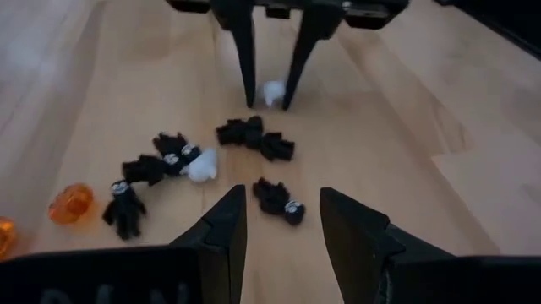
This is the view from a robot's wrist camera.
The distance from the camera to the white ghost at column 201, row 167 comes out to 166 millimeters.
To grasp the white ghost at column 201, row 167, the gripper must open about 17 millimeters.
